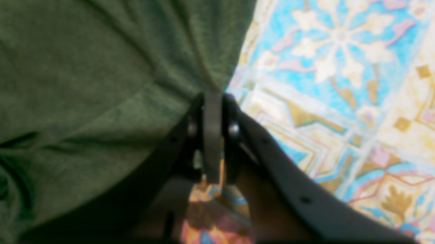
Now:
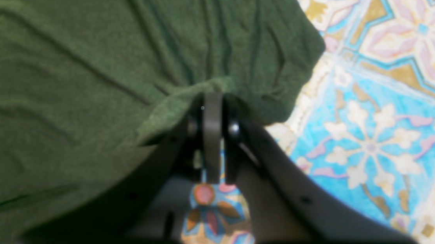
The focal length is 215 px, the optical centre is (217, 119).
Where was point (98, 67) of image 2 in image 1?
out of view
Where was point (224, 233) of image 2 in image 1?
hidden
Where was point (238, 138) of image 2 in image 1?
on the gripper
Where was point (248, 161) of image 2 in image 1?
on the gripper
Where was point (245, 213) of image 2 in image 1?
hidden
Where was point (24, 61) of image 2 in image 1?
out of view
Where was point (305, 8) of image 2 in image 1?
out of view
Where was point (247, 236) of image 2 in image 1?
hidden
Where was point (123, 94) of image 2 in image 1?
out of view
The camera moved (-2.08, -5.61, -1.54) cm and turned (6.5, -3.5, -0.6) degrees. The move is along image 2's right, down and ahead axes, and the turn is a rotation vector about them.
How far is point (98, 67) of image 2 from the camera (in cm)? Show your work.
Same point in image 1: out of view, so can't triangulate
Estimated depth ≈ 19.9 cm
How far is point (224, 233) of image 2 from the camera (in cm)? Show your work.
Same point in image 1: hidden, so can't triangulate
Estimated depth ≈ 16.2 cm
